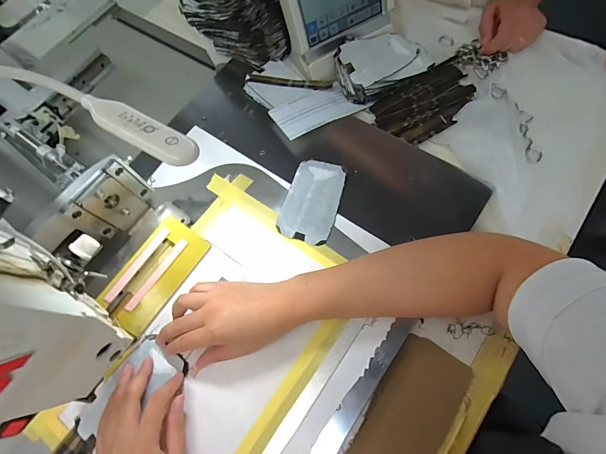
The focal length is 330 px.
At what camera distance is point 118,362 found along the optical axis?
39.2cm

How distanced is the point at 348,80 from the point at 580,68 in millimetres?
334

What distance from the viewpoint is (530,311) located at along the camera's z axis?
0.284 meters

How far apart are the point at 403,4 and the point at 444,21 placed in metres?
0.074

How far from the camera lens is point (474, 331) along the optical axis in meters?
0.389

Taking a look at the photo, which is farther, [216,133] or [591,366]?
[216,133]

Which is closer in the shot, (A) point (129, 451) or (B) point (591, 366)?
(B) point (591, 366)

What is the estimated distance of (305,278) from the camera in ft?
1.198

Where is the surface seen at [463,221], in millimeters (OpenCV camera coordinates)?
(198, -6, 411)

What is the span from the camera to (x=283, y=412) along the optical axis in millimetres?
365

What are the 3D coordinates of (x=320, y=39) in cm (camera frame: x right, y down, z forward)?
(2.5, -27.6, 48.9)

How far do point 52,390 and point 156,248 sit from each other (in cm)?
18.1

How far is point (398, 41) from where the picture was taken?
0.507 metres

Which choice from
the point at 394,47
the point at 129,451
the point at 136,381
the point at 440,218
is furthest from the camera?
the point at 394,47

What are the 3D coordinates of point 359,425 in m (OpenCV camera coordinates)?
(0.062, 0.219, 0.367)

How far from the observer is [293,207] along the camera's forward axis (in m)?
0.444

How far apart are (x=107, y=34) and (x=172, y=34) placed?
121mm

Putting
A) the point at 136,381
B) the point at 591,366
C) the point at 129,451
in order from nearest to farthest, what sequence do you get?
the point at 591,366, the point at 129,451, the point at 136,381

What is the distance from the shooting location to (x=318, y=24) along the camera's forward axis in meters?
0.476

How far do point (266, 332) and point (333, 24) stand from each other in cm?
43.5

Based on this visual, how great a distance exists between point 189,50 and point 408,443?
0.678 metres

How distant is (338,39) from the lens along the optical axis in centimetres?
50.0

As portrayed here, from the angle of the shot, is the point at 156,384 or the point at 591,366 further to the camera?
the point at 156,384
